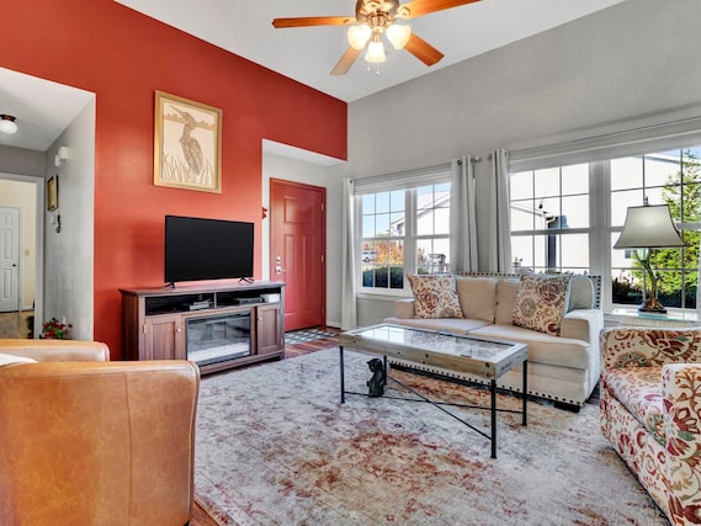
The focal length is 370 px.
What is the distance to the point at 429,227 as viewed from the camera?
186 inches

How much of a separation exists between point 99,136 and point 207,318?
5.91ft

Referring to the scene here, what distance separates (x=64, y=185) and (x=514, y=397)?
468cm

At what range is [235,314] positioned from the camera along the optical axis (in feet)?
11.8

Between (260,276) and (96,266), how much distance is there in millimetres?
1660

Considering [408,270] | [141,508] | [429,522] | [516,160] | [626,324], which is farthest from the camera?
[408,270]

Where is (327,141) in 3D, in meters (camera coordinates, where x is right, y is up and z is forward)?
(-0.32, 1.65, 5.04)

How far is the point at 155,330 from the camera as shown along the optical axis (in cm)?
303

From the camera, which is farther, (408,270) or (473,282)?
(408,270)

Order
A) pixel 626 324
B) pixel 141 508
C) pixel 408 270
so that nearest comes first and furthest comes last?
pixel 141 508, pixel 626 324, pixel 408 270

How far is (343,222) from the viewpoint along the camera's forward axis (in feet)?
17.1

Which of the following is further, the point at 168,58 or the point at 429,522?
the point at 168,58

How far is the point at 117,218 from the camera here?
319cm

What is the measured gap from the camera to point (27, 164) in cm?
462

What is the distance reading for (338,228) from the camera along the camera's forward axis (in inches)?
215

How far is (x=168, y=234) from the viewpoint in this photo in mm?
3233

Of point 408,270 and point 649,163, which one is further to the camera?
point 408,270

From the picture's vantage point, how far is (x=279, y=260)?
5.01 m

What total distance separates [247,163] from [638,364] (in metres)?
3.77

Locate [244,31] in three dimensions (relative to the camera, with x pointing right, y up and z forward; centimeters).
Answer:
(-102, 222, 355)

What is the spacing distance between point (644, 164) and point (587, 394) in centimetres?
211

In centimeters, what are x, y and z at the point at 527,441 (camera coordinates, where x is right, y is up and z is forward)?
(100, -101, 215)

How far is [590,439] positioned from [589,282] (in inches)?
57.6
